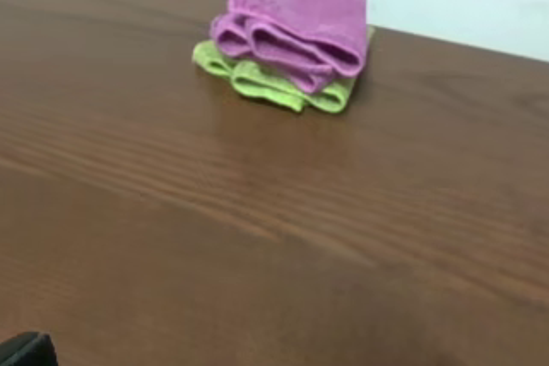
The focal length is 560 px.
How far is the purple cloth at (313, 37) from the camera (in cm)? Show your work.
Real size ≈ 10.6 cm
Edges: (227, 14), (364, 51)
Size in pixels = sqrt((364 - 227)^2 + (51 - 14)^2) = 142 px
Depth = focal length * real size / size in pixels = 560 * 10.6 / 142 = 41.8 cm
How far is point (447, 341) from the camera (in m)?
0.292
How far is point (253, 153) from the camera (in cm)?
40.7
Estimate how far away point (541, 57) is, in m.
0.615
